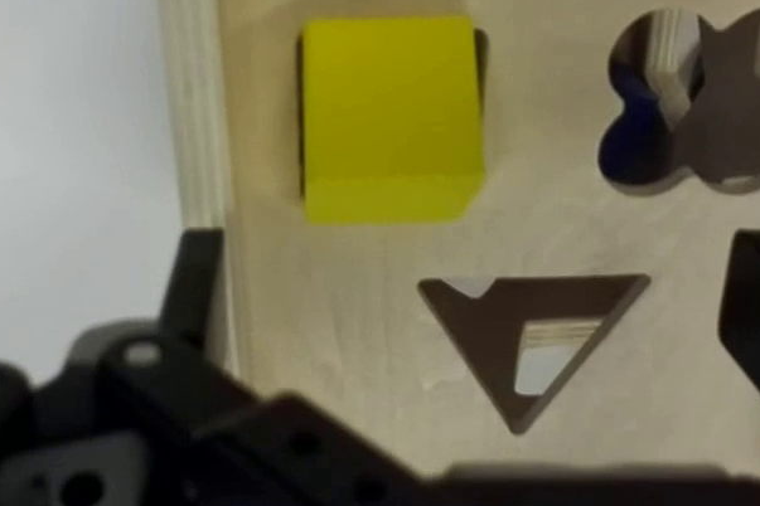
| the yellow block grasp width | 3.1 centimetres. |
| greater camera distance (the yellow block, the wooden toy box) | The wooden toy box. |
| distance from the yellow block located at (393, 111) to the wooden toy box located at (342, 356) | 6.3 centimetres. |
